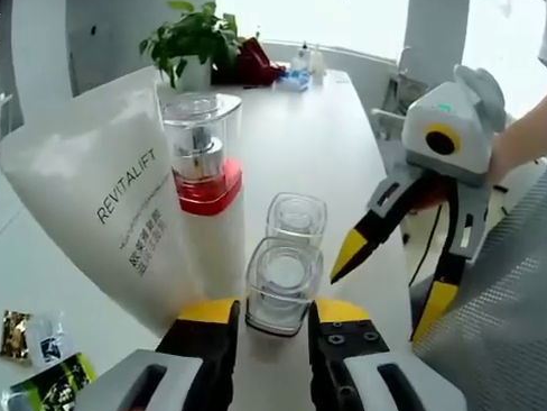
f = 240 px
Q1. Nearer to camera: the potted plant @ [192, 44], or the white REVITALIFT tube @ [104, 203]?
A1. white REVITALIFT tube

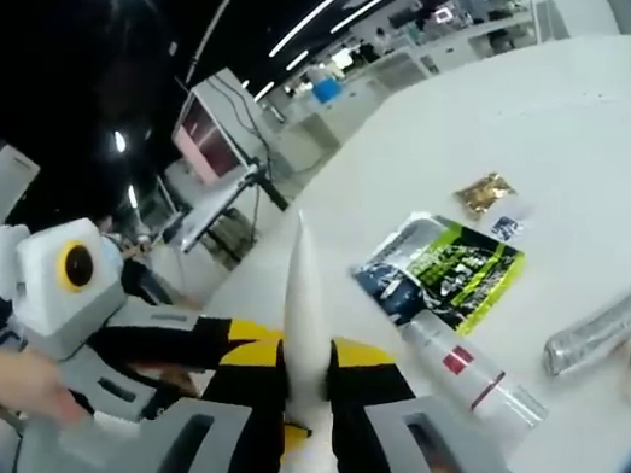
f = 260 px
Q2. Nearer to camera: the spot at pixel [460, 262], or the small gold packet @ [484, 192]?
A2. spot at pixel [460, 262]

